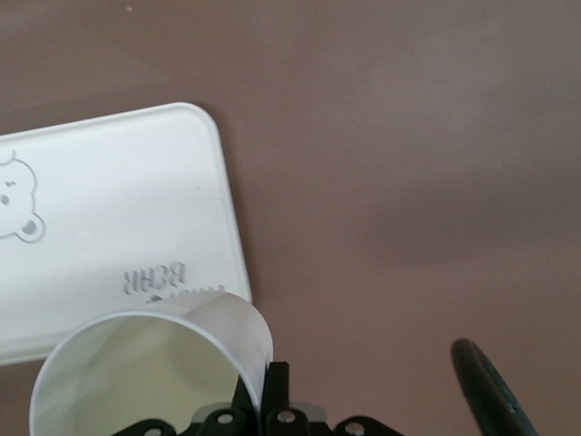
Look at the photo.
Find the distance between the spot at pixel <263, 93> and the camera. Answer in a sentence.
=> That's 377 millimeters.
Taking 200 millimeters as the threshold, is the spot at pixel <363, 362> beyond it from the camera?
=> yes
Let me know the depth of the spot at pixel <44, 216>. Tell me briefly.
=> Maybe 399 millimeters.
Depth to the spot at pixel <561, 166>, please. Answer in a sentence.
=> It's 383 millimeters away.
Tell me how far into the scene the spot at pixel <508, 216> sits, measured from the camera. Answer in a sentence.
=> I'd estimate 391 millimeters.
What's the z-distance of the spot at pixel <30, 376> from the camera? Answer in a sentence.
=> The camera is 430 millimeters from the spot at pixel <30, 376>.
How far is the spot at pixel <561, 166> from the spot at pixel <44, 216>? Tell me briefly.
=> ~493 millimeters
